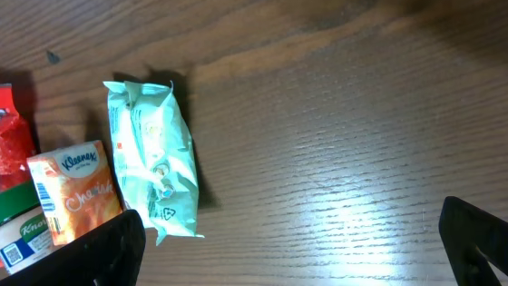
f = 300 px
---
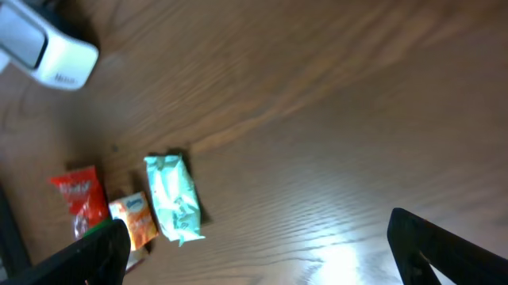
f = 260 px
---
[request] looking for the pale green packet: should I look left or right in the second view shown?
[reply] left
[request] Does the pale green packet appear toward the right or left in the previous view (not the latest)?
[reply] left
